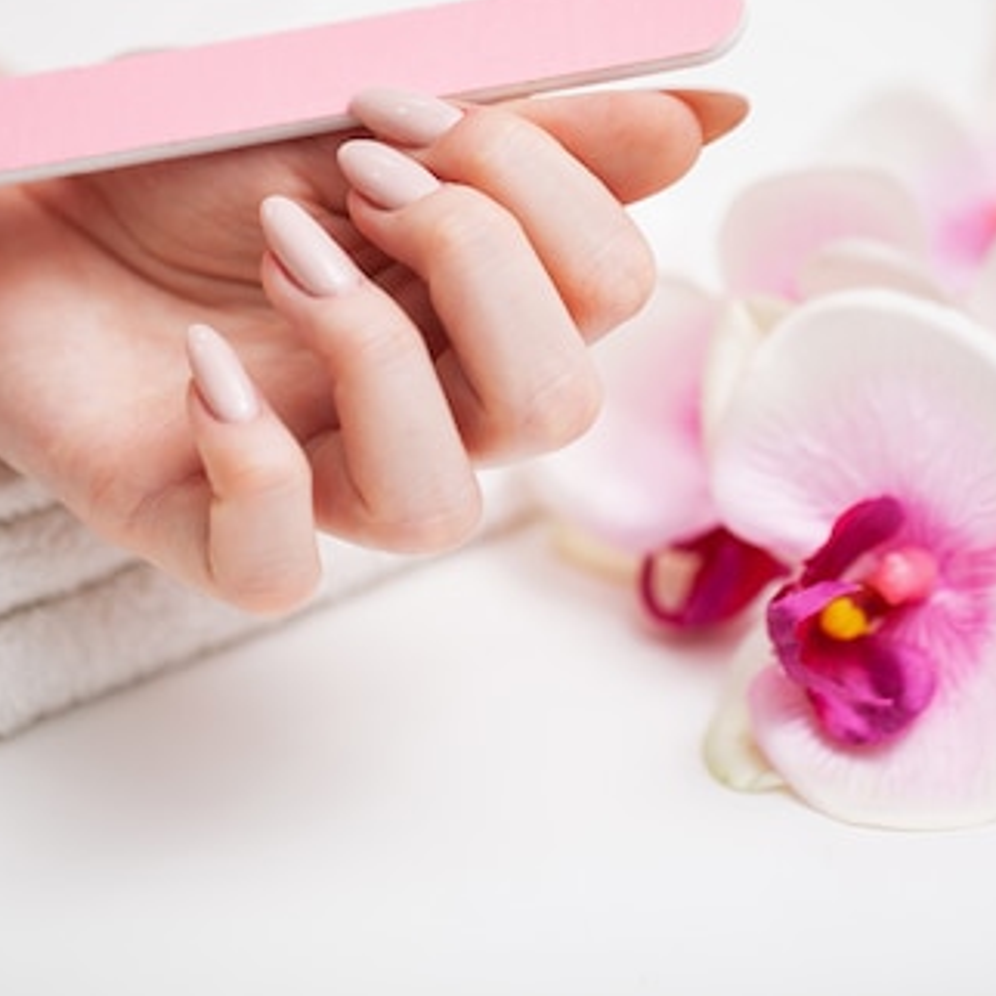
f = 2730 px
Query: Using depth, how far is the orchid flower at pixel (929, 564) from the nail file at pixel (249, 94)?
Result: ~11.7 centimetres
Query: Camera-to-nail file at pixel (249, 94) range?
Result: ~39.0 centimetres
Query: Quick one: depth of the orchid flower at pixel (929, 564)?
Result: ~38.5 centimetres
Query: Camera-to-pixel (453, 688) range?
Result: ~42.5 centimetres
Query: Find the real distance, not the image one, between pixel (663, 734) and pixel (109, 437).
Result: ~9.3 centimetres
